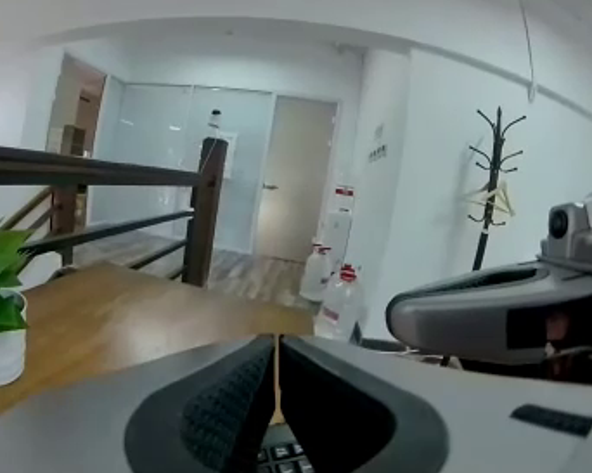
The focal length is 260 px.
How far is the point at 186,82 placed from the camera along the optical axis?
11.193ft

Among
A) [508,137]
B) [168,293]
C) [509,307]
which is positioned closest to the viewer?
[509,307]

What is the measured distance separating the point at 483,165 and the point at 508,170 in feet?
0.54

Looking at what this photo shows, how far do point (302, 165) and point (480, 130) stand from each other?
2521mm

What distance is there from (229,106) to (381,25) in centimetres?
253.1

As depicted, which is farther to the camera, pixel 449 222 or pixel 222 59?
pixel 222 59

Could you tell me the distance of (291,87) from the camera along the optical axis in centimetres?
329.2

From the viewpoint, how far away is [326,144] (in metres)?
3.54

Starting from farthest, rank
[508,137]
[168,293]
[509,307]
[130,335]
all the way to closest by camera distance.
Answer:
[508,137], [168,293], [130,335], [509,307]

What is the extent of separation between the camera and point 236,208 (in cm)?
390.5

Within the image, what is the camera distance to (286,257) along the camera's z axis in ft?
13.47

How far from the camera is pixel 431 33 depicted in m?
1.58

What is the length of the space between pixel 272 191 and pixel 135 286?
11.114 feet

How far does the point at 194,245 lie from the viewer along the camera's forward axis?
1.65 m

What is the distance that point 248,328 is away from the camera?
20.55 inches

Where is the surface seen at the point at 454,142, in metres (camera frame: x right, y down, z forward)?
(1.070, -0.607, 1.551)

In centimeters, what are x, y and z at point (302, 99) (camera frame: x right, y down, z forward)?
(10.2, -193.3, 340.6)

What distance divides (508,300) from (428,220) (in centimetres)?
186.0

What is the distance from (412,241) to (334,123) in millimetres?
2263

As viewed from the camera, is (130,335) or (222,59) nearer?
(130,335)

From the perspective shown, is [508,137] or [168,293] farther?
[508,137]

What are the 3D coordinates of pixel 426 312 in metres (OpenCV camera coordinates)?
(0.058, 0.035, 0.111)

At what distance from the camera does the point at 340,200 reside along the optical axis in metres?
3.13
